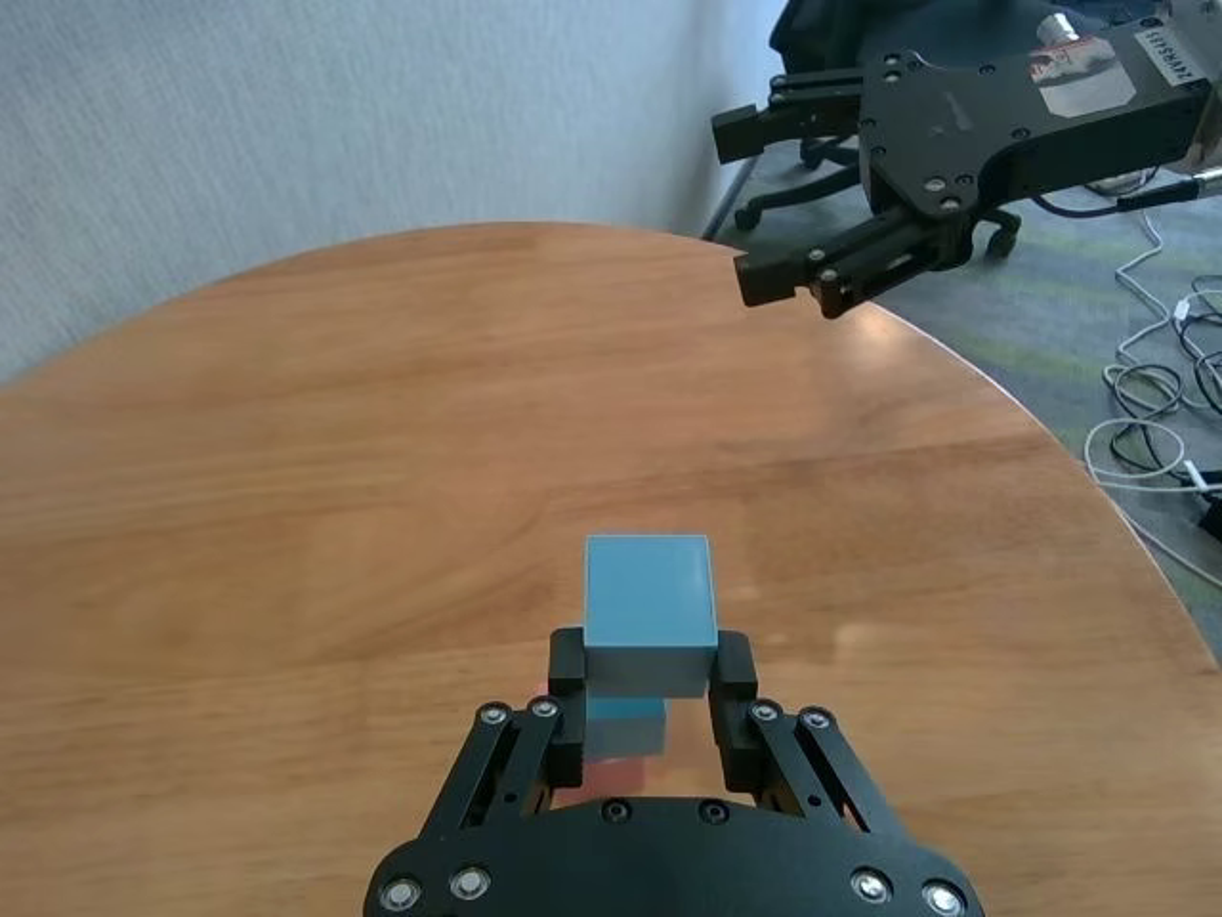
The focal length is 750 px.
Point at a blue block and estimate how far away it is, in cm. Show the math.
Location: (652, 612)
Edges: (651, 535), (651, 696)
Apparent size = 696 - 535 = 161 px
True size ~ 3.8 cm
Distance = focal length * true size / apparent size = 750 * 3.8 / 161 = 17.7 cm
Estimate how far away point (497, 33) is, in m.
0.76
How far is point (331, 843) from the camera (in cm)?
24.4
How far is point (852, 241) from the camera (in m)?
0.24
